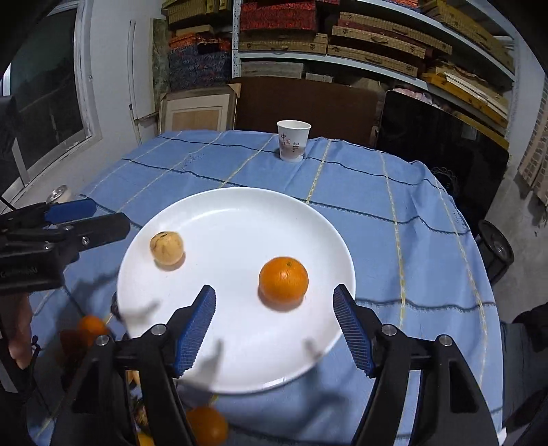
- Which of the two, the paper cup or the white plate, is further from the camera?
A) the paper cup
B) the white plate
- A) the paper cup
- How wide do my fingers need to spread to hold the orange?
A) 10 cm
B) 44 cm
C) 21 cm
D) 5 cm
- D) 5 cm
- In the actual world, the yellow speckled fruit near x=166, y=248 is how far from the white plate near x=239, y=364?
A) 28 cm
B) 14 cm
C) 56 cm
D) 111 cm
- B) 14 cm
